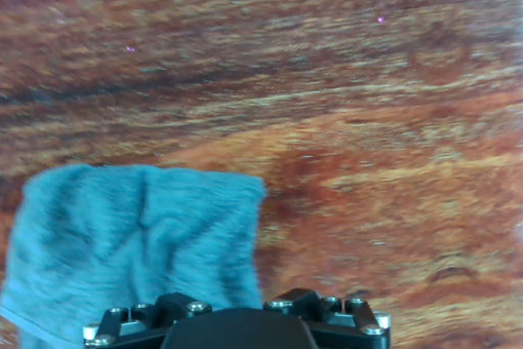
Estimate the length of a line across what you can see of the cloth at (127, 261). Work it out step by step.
Actual size ≈ 17.3 cm
Opposite edges: (7, 261), (253, 261)
Apparent size = 253 - 7 = 246 px
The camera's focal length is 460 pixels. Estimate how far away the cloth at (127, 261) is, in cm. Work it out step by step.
Depth = focal length × actual size / apparent size = 460 × 17.3 / 246 = 32.3 cm
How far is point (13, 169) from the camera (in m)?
0.339
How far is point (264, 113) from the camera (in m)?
0.344
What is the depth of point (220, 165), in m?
0.345
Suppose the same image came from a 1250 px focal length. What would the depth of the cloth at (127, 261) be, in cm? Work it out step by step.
Depth = focal length × actual size / apparent size = 1250 × 17.3 / 246 = 87.9 cm
